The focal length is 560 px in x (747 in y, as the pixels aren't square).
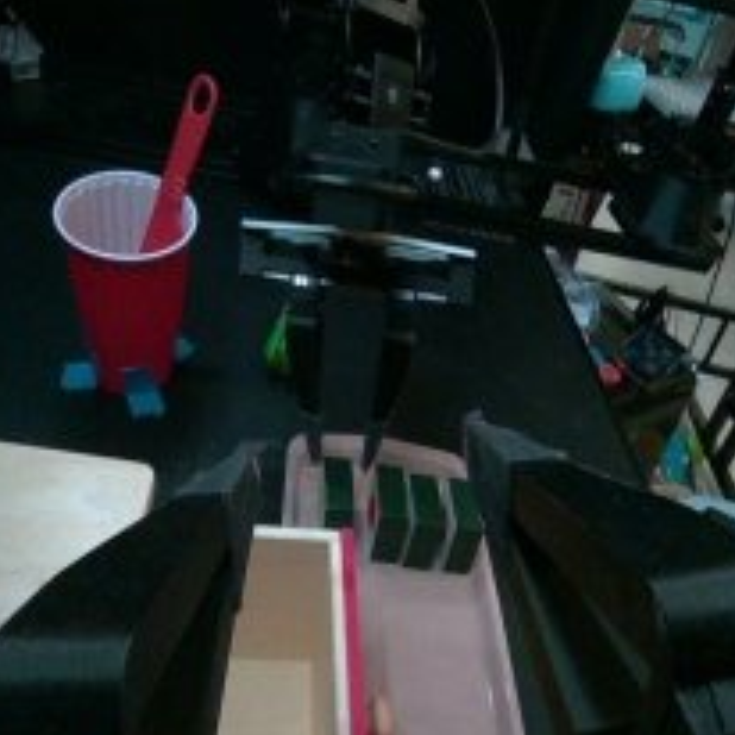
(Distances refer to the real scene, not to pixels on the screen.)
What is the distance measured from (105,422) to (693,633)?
1.329ft

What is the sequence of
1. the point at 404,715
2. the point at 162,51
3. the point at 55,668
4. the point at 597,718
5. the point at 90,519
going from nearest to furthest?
the point at 55,668 < the point at 597,718 < the point at 90,519 < the point at 404,715 < the point at 162,51

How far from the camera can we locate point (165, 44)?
73.8 centimetres

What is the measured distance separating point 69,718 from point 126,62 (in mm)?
813

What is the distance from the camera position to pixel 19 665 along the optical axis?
0.069 m

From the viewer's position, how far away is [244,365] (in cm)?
46.4

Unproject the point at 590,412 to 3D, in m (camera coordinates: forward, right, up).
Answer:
(0.514, 0.203, -0.031)

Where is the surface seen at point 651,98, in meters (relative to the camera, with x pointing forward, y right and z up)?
(0.816, 0.412, 0.294)

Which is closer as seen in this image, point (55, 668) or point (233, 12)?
point (55, 668)

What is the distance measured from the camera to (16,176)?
1.853ft

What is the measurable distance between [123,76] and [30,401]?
0.465 m

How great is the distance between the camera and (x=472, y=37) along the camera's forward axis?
2.417ft

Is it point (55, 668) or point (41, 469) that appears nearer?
point (55, 668)

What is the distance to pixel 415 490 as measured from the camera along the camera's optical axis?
0.349 meters

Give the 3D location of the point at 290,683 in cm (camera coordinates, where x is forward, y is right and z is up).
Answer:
(27.5, -3.8, -11.8)

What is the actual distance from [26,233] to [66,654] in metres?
0.541

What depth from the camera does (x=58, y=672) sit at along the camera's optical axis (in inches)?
2.69

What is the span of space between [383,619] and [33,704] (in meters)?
0.291

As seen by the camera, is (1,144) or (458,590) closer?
(458,590)

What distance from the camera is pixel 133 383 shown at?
0.404 m

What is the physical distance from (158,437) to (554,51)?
62.8 centimetres

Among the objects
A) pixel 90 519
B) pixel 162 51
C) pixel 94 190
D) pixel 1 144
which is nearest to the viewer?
pixel 90 519

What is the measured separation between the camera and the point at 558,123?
0.765 m
